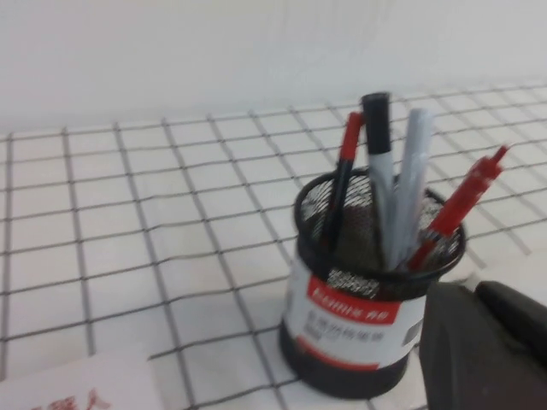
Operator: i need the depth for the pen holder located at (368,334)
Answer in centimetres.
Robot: 26.7 cm
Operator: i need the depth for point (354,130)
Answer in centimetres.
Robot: 28.8 cm
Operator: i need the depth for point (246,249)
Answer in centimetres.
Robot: 40.5 cm
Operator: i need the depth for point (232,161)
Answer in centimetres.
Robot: 51.0 cm
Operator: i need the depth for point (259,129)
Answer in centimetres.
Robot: 56.7 cm
